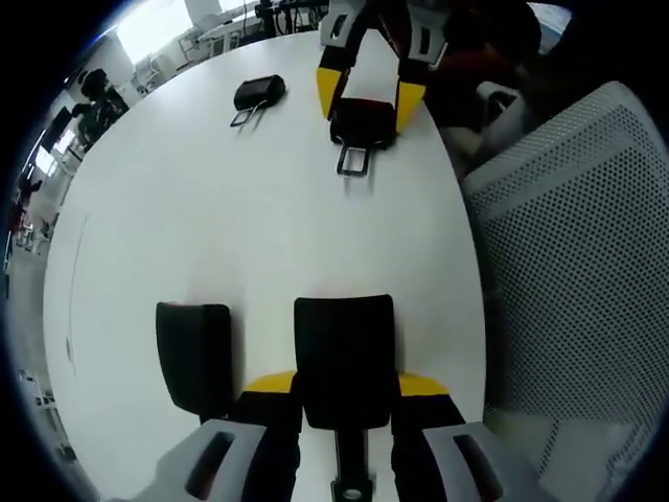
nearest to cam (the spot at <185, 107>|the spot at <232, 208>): spot at <232, 208>
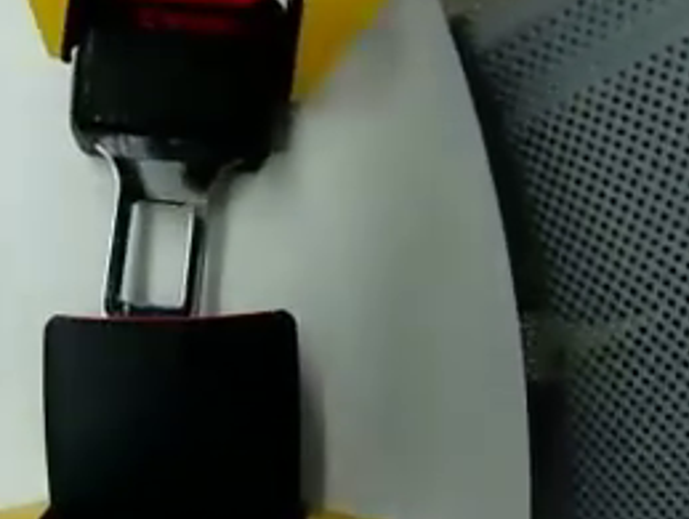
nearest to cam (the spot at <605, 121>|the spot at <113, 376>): spot at <113, 376>
